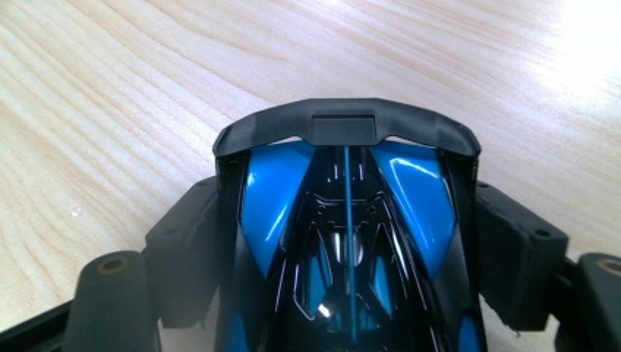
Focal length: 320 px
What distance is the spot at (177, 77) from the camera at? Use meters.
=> 0.134 m.
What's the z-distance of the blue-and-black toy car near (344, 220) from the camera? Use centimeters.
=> 7.3 cm.
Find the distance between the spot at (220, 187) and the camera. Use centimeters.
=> 7.9 cm.
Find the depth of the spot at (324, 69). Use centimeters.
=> 13.4 cm.
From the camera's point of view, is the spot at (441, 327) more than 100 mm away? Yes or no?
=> No.
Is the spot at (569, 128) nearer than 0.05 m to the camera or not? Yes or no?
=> No.
